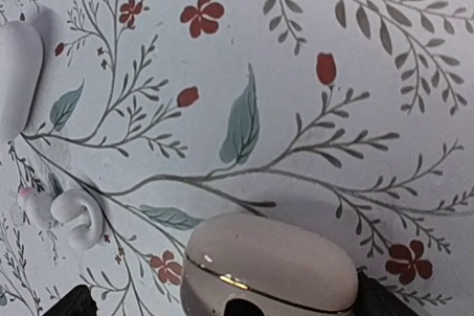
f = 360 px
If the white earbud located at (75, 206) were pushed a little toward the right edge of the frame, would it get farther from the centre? no
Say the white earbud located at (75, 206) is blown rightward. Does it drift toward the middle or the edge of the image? the middle
